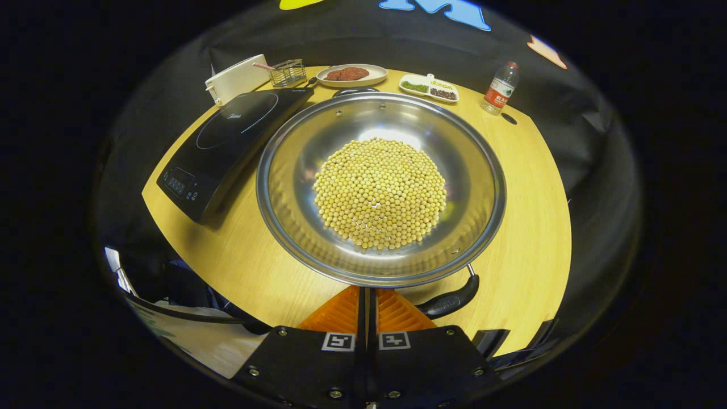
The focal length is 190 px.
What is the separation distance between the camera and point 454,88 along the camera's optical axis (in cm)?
37.5

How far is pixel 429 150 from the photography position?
0.216 m

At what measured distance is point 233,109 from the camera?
272mm

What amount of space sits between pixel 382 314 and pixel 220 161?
296 millimetres

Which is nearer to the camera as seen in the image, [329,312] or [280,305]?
[329,312]

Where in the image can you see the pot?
[380,187]

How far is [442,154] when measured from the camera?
207mm

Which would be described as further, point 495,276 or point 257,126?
point 257,126

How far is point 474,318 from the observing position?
0.155 meters

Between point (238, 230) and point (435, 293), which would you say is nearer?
point (435, 293)

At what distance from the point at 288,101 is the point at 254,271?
332mm

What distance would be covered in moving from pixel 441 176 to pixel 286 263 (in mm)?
221

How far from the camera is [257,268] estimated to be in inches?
7.44

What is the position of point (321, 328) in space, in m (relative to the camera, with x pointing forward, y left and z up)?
(0.077, 0.024, -0.073)

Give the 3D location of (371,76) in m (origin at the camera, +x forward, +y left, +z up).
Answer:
(0.410, -0.021, 0.449)

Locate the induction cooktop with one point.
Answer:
(227, 142)

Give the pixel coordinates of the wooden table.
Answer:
(528, 250)

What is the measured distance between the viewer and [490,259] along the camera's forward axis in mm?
190

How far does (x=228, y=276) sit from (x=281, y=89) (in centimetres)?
42.8

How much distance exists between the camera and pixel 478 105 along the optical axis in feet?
1.192
